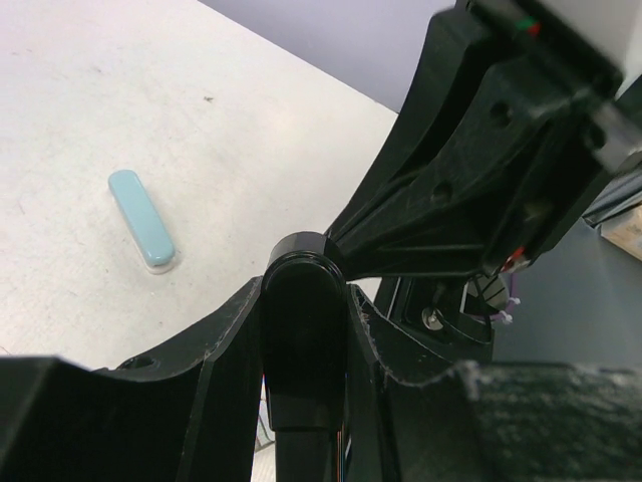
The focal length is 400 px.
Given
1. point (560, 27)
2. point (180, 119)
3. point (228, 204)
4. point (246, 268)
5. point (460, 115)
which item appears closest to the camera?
point (560, 27)

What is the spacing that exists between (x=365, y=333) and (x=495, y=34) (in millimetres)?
99

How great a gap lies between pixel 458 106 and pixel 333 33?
0.58m

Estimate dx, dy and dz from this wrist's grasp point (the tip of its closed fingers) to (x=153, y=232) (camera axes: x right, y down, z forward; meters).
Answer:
(-0.156, -0.030, 0.234)

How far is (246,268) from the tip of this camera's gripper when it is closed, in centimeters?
30.1

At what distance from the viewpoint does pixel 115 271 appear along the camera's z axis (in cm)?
39.5

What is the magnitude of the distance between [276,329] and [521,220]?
3.78 inches

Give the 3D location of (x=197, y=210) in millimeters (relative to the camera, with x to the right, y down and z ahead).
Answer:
(-141, -41, 456)

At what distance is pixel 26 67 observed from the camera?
0.47 m

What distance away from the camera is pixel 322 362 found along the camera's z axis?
128mm

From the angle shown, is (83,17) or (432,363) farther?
(83,17)

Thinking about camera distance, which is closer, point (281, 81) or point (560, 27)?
point (560, 27)

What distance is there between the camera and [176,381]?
0.189ft

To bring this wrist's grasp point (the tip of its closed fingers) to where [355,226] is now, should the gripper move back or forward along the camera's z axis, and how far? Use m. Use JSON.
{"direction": "forward", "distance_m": 0.020}

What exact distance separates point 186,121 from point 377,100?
344mm

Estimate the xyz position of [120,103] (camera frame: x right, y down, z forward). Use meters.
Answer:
(-0.249, -0.178, 0.492)

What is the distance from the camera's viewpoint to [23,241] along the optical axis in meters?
0.38

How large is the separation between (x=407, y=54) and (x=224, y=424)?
2.143ft

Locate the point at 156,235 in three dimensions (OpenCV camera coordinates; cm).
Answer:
(-15.8, -1.0, 38.3)

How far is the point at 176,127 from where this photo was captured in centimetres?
50.1

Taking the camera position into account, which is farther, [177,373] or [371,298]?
[371,298]

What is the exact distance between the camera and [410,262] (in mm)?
181

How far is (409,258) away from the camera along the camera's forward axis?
0.18 metres

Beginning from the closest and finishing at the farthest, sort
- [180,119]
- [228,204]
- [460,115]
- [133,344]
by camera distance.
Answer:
[460,115] → [133,344] → [228,204] → [180,119]

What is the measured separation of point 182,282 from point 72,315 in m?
0.10

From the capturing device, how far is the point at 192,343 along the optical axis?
86 mm

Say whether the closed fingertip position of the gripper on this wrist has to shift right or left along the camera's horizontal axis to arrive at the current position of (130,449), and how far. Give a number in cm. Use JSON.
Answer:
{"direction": "left", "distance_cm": 2.0}
